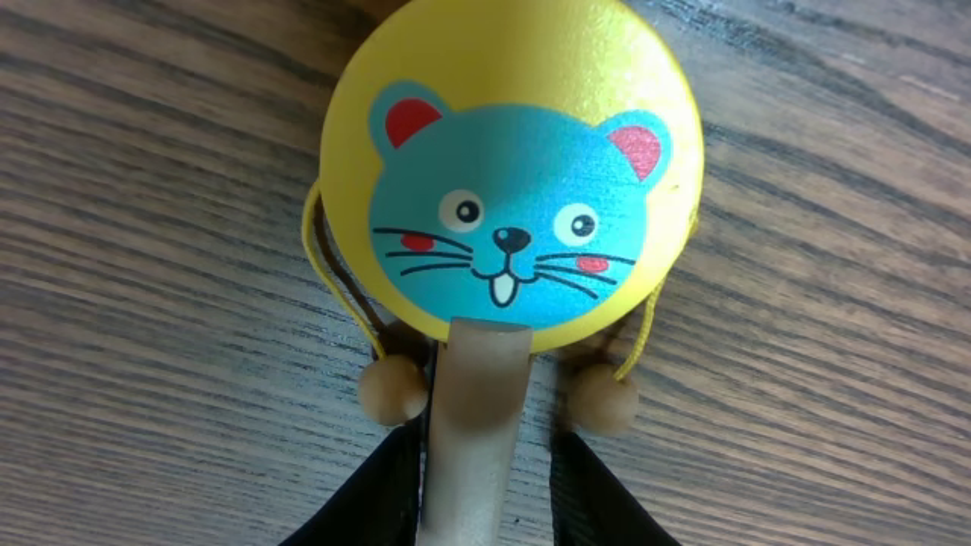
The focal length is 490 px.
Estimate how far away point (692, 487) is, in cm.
10.4
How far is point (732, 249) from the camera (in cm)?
7.8
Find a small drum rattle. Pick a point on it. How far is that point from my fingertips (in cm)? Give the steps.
Where the fingertips would meet: at (481, 449), depth ≈ 9.5 cm
Small drum rattle: at (507, 187), depth ≈ 6.3 cm
Ahead = object depth − fingertip depth = 6.3 − 9.5 = -3.2 cm
Right of the fingertips ≈ 0.4 cm
Down from the fingertips ≈ -4.5 cm
Distance = √(ahead² + right² + down²) = √((-3.2)² + 0.4² + (-4.5)²) = 5.5 cm
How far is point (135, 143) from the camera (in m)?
0.071
